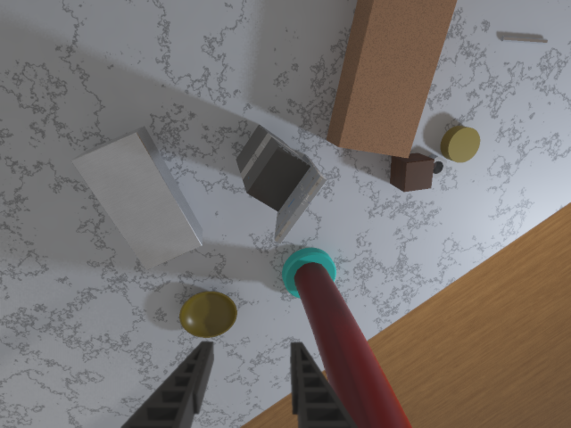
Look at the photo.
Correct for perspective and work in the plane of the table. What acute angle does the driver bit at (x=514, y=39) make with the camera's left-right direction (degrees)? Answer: 2°.
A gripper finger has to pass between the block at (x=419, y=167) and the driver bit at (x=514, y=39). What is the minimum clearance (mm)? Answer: 192 mm.
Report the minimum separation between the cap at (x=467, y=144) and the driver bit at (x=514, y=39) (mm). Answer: 125 mm.
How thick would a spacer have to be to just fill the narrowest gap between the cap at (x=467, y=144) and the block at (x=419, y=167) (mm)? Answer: 39 mm.
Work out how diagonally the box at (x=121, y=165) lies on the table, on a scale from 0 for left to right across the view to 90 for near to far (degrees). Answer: 69°.
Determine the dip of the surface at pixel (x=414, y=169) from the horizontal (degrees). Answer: 0°.
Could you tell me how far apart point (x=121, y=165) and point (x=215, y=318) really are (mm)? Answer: 298 mm.
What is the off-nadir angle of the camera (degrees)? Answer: 25°.
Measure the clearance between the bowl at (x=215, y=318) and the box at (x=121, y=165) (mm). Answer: 86 mm.
